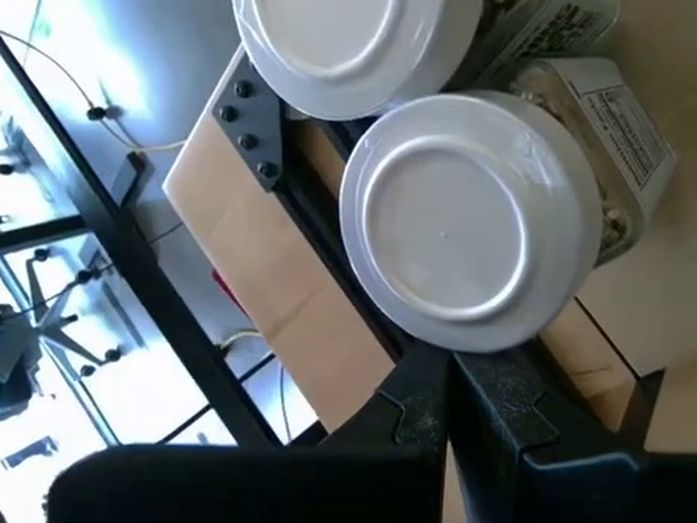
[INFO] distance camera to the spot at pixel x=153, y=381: 90 inches
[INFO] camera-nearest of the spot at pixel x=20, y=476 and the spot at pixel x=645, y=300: the spot at pixel x=645, y=300
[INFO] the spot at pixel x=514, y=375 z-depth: 3 inches
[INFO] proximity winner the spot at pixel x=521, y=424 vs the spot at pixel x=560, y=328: the spot at pixel x=521, y=424
